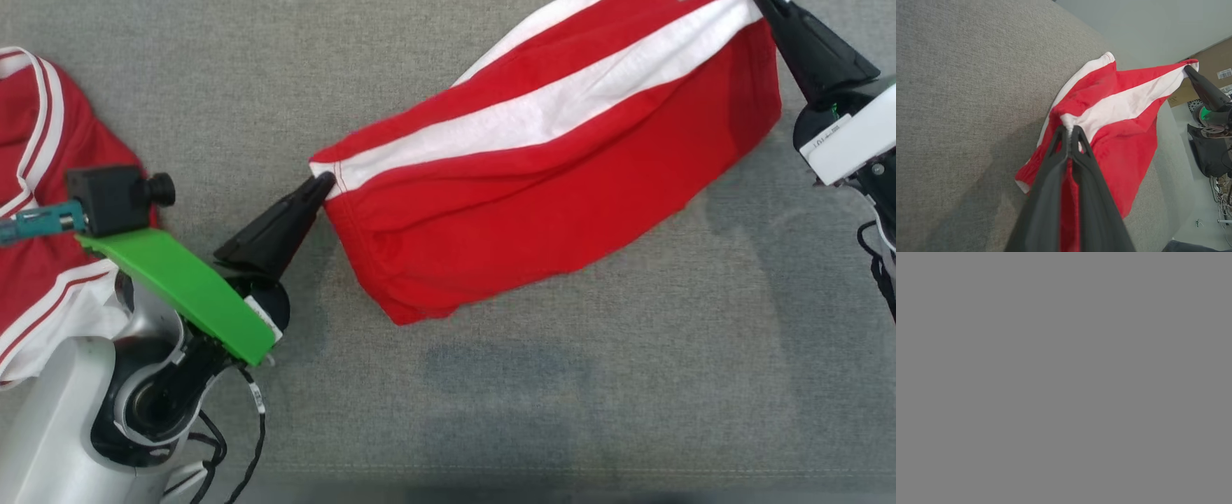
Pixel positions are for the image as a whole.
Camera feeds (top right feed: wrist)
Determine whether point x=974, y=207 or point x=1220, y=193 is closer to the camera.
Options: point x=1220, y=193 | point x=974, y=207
point x=974, y=207
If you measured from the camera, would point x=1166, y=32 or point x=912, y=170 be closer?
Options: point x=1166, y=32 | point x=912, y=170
point x=912, y=170
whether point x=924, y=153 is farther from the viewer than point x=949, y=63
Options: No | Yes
No
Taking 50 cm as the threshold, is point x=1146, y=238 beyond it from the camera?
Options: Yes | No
No
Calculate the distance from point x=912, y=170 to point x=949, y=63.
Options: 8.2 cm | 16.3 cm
8.2 cm
